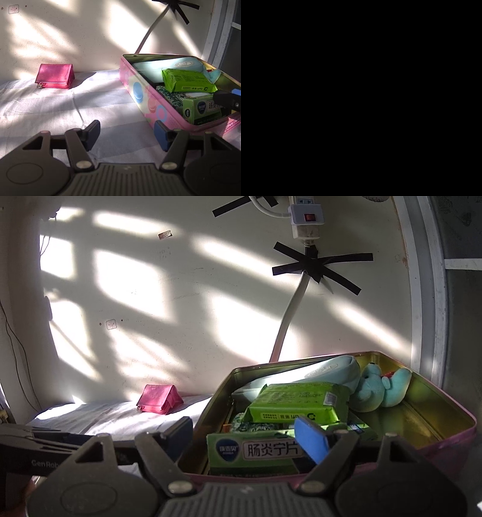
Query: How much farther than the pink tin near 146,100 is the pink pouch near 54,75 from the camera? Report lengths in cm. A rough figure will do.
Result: ~7cm
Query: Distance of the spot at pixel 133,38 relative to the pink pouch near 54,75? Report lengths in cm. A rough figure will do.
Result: ~27cm
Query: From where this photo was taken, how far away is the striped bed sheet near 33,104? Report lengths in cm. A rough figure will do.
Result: ~28cm
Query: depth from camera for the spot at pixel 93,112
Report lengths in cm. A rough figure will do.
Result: ~29cm
